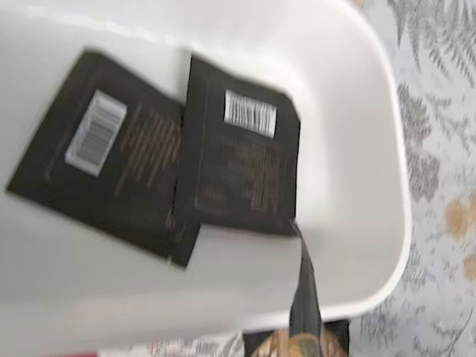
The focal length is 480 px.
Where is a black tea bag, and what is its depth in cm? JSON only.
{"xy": [239, 152], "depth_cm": 26.9}
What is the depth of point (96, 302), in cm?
21.9
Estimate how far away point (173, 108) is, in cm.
25.6
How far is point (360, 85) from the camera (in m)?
0.288
